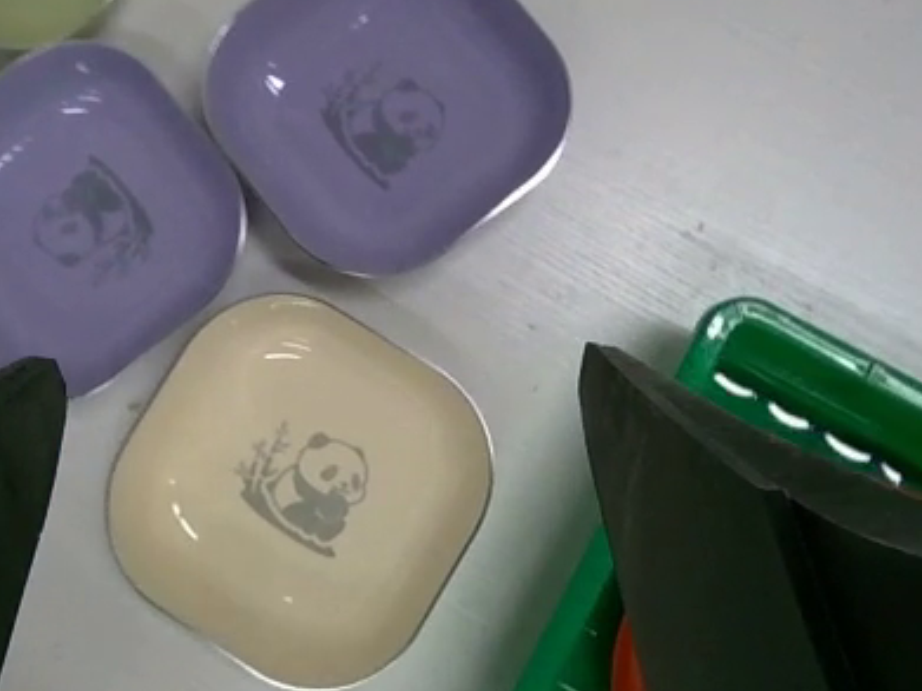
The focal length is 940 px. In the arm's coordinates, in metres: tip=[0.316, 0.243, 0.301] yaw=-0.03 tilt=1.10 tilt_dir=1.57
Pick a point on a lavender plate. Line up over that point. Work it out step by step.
Lavender plate: at (69, 215)
Where the gripper would land: (380, 430)
Offset right in the picture ≈ -0.145 m
Offset up in the picture ≈ 0.102 m
Picture right, in the arm's axes = (cos(yaw), sin(yaw)) = (cos(-0.03), sin(-0.03)) = (1.000, -0.030)
Picture up, in the arm's axes = (-sin(yaw), cos(yaw)) = (0.030, 1.000)
Move = offset right * picture right + offset up * picture up = -0.145 * (1.000, -0.030) + 0.102 * (0.030, 1.000) = (-0.142, 0.106) m
New position = tip + move = (0.316, 0.243) + (-0.142, 0.106) = (0.174, 0.349) m
Length of the move = sqrt((-0.142)^2 + 0.106^2) = 0.177 m
Lined up to begin with (within 0.02 m)? 0.177 >= 0.02, so no
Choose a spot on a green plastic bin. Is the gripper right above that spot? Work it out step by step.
Green plastic bin: at (786, 376)
Where the gripper would land: (380, 430)
Offset right in the picture ≈ 0.169 m
Offset up in the picture ≈ 0.018 m
Picture right, in the arm's axes = (cos(yaw), sin(yaw)) = (cos(-0.03), sin(-0.03)) = (1.000, -0.030)
Picture up, in the arm's axes = (-sin(yaw), cos(yaw)) = (0.030, 1.000)
Move = offset right * picture right + offset up * picture up = 0.169 * (1.000, -0.030) + 0.018 * (0.030, 1.000) = (0.170, 0.013) m
New position = tip + move = (0.316, 0.243) + (0.170, 0.013) = (0.486, 0.256) m
Length of the move = sqrt(0.170^2 + 0.013^2) = 0.170 m
Lined up (within 0.02 m)? 0.170 >= 0.02, so no
